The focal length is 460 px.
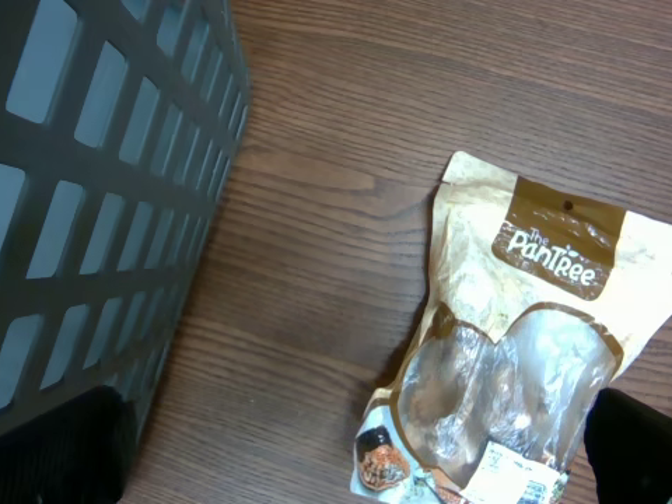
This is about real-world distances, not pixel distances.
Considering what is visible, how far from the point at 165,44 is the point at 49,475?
0.474ft

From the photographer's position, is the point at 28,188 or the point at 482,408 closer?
the point at 28,188

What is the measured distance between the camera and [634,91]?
0.974 feet

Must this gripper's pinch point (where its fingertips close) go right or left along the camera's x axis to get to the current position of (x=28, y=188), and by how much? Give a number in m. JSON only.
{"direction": "left", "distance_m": 0.081}

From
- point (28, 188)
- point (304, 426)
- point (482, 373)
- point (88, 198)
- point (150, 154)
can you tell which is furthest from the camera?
point (304, 426)

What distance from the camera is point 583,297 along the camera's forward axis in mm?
271

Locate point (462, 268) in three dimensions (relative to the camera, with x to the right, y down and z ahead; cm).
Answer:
(7.7, 1.0, 27.3)

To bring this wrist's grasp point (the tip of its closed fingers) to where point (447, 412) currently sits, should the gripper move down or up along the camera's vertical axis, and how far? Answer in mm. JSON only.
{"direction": "down", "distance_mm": 60}

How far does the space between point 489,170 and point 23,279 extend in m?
0.262

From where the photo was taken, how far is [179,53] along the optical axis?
0.584ft

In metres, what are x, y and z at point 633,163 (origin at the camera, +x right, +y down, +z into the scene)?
(0.198, -0.059, 0.295)

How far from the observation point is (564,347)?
0.882 ft

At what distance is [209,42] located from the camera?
20.6cm

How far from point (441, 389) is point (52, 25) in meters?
0.248

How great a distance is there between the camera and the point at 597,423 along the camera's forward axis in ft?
0.294

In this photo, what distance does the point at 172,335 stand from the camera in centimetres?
29.8

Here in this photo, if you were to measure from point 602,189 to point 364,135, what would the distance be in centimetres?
16.2

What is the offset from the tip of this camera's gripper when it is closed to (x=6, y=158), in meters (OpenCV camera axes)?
(-0.079, -0.056, 0.013)

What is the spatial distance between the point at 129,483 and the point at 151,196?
225 mm

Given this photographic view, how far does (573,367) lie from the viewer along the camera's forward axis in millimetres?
268

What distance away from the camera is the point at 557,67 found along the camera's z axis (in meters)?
0.301

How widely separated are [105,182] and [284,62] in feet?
0.644

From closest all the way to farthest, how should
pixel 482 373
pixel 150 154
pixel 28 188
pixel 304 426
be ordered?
pixel 28 188, pixel 150 154, pixel 482 373, pixel 304 426

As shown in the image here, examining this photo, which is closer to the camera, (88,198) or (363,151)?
(88,198)

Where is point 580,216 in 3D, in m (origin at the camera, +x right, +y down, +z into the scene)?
(0.155, -0.023, 0.283)

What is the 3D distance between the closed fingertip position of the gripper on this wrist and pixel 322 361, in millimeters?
214
